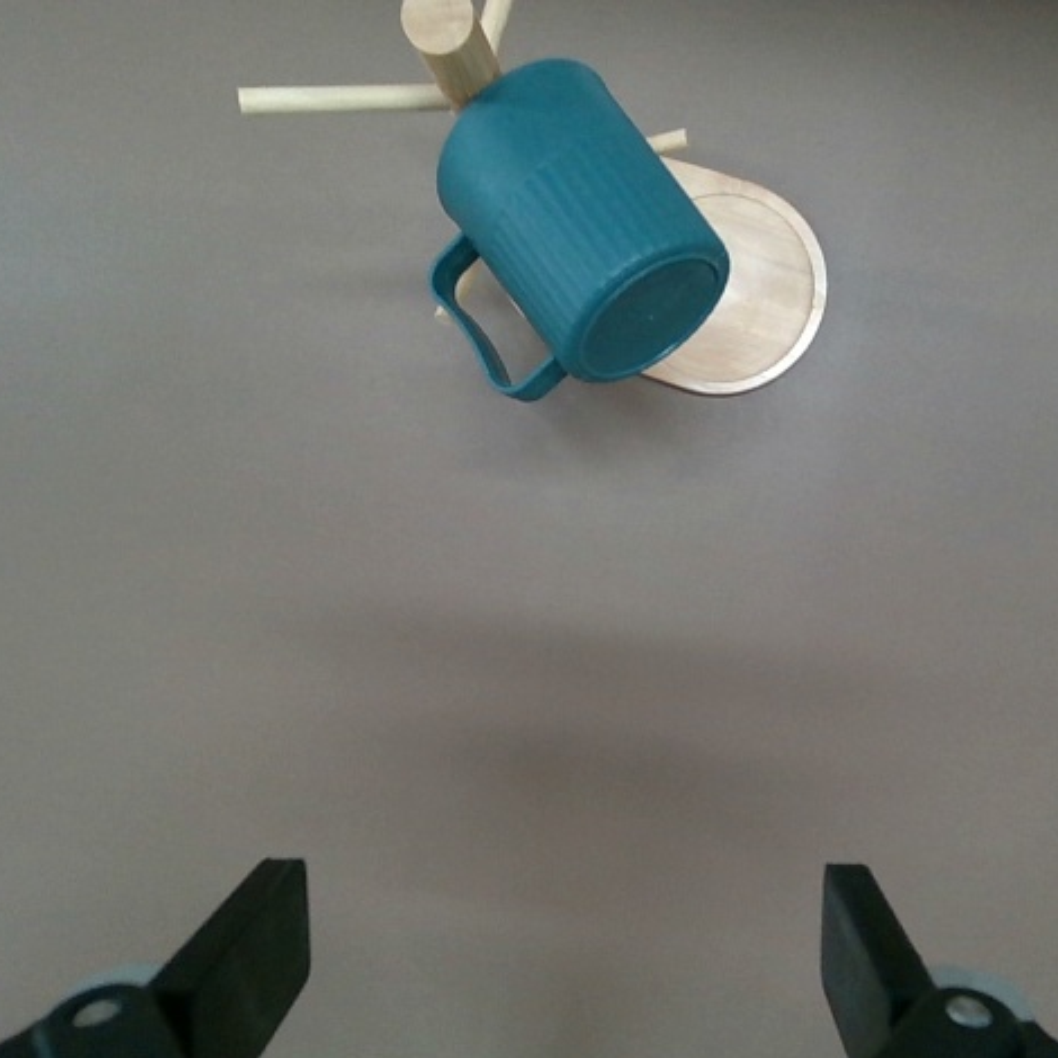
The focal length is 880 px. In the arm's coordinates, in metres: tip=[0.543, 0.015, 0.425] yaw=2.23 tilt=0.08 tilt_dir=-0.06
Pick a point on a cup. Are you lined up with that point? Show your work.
Cup: pixel (581, 226)
Spot straight below the gripper: (640, 548)
Offset right in the image ≈ -0.010 m
Offset up in the image ≈ 0.156 m
Image right, in the arm's axes = (cos(yaw), sin(yaw)) = (cos(2.23), sin(2.23)) = (-0.612, 0.790)
Image up, in the arm's axes = (-sin(yaw), cos(yaw)) = (-0.790, -0.612)
Move = offset right · image right + offset up · image up = -0.010 · (-0.612, 0.790) + 0.156 · (-0.790, -0.612) = (-0.117, -0.103) m
Goal = tip + move = (0.543, 0.015) + (-0.117, -0.103) = (0.426, -0.088) m
Distance to move = √((-0.117)² + (-0.103)²) = 0.156 m
Lined up (within 0.02 m)? 0.156 ≥ 0.02, so no
